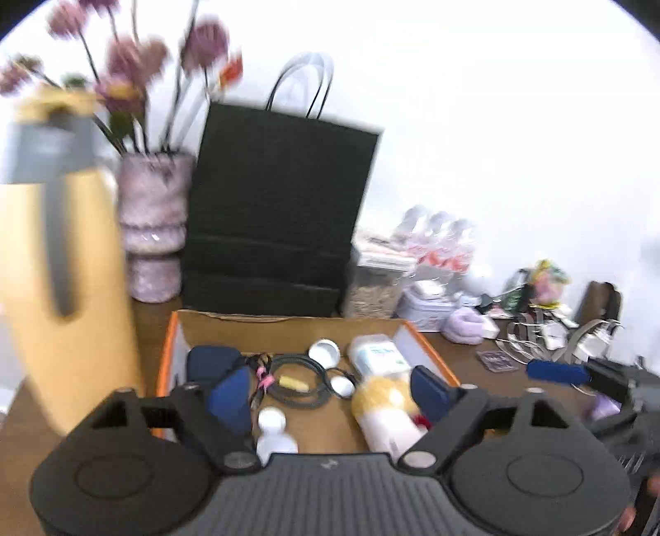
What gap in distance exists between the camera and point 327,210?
0.442m

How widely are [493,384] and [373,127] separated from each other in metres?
0.508

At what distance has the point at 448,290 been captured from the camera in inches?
26.09

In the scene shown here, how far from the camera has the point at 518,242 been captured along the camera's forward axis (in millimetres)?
696

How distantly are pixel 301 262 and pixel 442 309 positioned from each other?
11.33 inches

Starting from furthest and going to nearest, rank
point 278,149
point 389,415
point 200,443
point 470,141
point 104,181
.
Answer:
1. point 470,141
2. point 278,149
3. point 389,415
4. point 104,181
5. point 200,443

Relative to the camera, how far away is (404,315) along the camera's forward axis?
1.887 feet

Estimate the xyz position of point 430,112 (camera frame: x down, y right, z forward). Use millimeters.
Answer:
(-356, 187, 488)

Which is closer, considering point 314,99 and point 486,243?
point 314,99

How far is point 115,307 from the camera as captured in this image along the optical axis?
0.711 feet

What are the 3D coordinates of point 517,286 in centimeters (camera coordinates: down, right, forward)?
(-3.3, 51.7, 74.5)

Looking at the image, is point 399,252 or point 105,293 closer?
point 105,293

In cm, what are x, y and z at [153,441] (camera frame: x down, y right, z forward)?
(3.5, -4.4, 6.0)

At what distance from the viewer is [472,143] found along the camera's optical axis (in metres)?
0.536

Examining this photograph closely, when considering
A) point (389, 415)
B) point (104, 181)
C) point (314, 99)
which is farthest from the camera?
point (314, 99)

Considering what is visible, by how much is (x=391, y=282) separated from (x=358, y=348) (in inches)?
6.19

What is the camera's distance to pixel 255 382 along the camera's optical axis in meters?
0.358

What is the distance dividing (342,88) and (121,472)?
56.3 centimetres

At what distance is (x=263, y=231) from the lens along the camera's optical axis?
1.446 ft

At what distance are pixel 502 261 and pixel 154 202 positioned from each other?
78.1cm

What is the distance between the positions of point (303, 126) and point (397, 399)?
0.372m

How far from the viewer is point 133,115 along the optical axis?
0.278m

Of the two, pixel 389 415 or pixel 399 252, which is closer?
pixel 389 415
